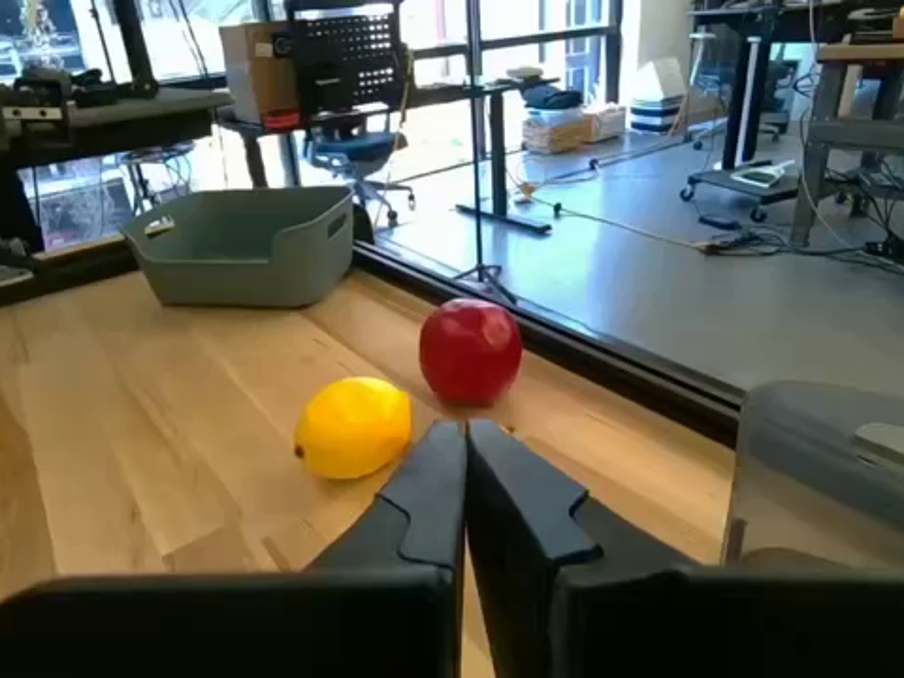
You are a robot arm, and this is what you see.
Is the yellow fruit at (355,422) narrower than a width of 10 centimeters? Answer yes or no.
yes
Does the red fruit at (471,349) exceed the width that fits between gripper fingers opened to 10 centimeters? Answer yes or no.
no
